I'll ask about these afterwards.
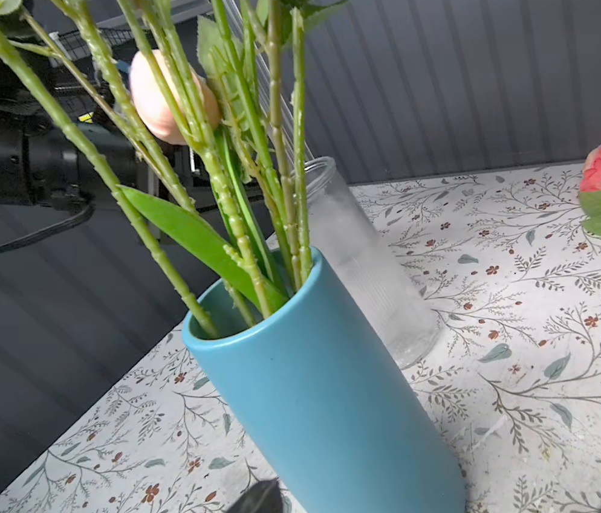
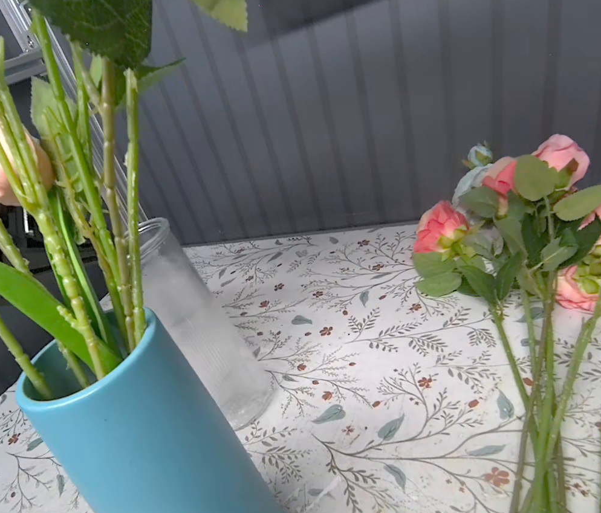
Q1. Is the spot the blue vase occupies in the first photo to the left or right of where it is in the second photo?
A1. right

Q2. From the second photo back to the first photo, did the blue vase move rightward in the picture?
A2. yes

